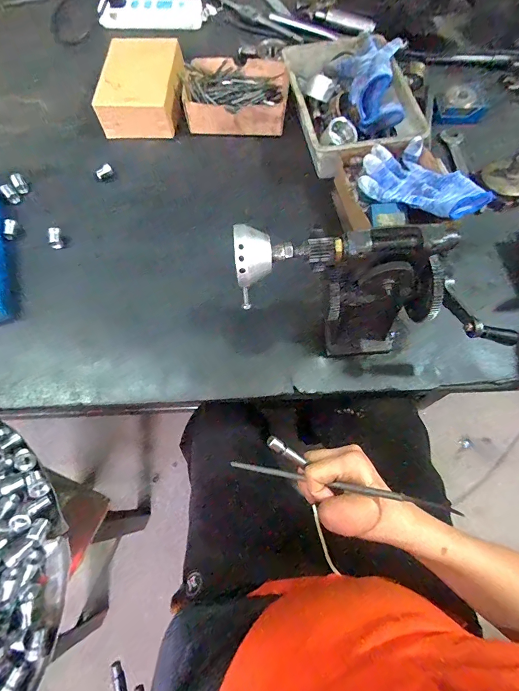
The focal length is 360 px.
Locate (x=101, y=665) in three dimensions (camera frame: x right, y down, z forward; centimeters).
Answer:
(-35.7, 72.6, 81.0)

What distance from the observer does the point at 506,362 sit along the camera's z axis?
0.441 metres

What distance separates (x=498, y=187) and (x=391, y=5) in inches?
23.06

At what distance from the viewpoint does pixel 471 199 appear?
0.459 meters

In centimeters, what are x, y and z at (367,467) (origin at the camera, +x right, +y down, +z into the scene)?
(9.8, 11.1, 32.5)

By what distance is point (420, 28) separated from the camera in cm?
76.3

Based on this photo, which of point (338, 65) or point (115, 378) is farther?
point (338, 65)

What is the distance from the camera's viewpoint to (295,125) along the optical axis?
1.942 feet

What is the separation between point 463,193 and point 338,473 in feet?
1.301

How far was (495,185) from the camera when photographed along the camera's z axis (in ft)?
1.724

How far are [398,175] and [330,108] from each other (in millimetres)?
166

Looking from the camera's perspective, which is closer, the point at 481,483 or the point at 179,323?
the point at 179,323

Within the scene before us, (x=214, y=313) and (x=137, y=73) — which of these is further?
(x=137, y=73)

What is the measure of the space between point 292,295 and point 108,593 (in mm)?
854

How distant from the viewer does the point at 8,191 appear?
1.797 feet

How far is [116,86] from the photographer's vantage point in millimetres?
569

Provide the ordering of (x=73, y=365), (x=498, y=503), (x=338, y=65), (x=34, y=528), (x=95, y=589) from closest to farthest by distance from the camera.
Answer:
1. (x=34, y=528)
2. (x=73, y=365)
3. (x=338, y=65)
4. (x=95, y=589)
5. (x=498, y=503)

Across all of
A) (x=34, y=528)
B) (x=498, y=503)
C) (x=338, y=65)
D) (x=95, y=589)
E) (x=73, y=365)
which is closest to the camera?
(x=34, y=528)

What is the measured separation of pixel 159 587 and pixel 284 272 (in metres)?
0.830

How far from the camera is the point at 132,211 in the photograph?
59.2 cm

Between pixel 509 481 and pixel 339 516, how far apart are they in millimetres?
921

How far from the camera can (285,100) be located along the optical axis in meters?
0.581

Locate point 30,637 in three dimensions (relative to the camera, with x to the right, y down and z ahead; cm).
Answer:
(-23.1, 29.4, 36.0)
